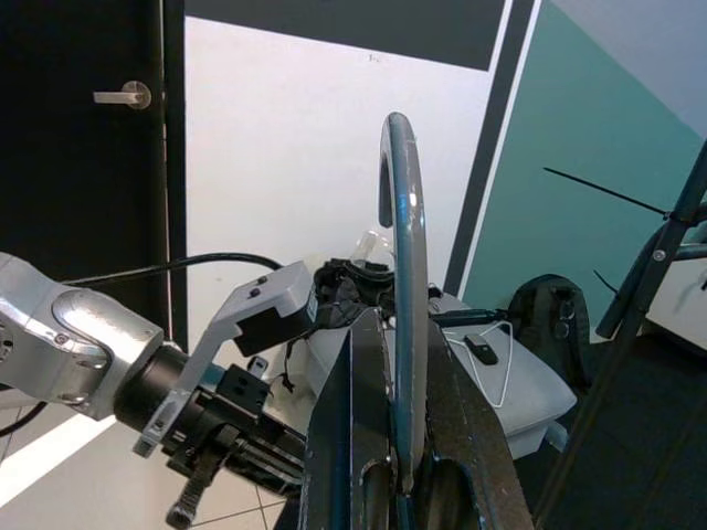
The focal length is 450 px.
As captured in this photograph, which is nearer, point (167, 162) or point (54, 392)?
point (54, 392)

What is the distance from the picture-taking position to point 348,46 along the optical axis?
99.6 cm

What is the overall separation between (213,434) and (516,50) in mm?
1192

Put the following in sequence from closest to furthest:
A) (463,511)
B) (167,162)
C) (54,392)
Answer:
(463,511)
(54,392)
(167,162)

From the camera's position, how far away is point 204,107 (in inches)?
37.56

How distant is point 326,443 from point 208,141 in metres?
1.010

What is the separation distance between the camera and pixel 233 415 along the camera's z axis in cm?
23.6

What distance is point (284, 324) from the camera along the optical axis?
8.97 inches

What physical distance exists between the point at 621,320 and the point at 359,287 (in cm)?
65.7

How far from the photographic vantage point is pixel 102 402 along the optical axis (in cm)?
23.4

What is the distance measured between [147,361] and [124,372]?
15mm

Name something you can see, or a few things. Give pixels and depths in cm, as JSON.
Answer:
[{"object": "hook", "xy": [400, 221], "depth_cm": 6.1}]

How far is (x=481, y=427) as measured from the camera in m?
0.070

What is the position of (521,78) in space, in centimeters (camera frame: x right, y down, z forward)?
(44.2, -48.4, 117.3)

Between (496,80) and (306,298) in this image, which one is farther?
(496,80)

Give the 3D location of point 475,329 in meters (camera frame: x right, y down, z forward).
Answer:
(0.266, 0.155, 0.985)

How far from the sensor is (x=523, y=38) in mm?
1115

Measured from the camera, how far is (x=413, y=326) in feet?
0.207
